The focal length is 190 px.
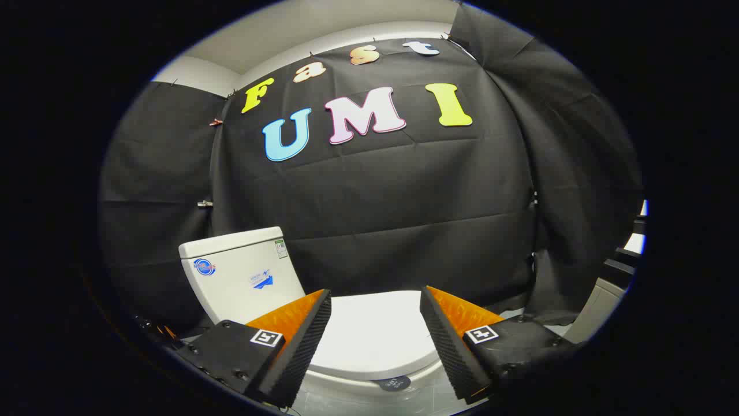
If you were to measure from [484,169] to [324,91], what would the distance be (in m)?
0.98

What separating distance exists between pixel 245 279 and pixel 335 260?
0.52 metres

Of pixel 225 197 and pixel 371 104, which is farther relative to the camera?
pixel 225 197

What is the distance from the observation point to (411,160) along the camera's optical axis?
30.44 inches

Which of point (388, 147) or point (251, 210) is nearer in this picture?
point (388, 147)

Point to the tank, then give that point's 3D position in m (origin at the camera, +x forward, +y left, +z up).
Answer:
(239, 277), at (0.353, 0.348, -0.199)

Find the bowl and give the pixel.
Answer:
[358,398]

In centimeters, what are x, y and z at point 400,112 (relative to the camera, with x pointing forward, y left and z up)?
(76.6, -12.2, 53.6)

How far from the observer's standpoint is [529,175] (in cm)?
67.3

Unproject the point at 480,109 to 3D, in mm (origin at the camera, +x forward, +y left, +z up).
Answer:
(691, -540, 591)

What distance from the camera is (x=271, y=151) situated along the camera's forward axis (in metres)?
0.89

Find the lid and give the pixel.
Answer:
[375,332]

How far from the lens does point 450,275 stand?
2.542ft

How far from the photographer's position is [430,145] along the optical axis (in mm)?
753

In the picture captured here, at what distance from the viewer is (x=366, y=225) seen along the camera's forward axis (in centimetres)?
82.6

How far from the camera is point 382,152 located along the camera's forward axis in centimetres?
79.3

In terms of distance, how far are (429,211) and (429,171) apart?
19.7 centimetres

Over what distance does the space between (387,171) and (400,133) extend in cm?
21.9

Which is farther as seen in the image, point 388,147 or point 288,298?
point 388,147

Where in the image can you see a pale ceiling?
(324, 28)

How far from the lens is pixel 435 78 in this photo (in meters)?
0.71

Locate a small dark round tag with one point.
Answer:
(394, 382)
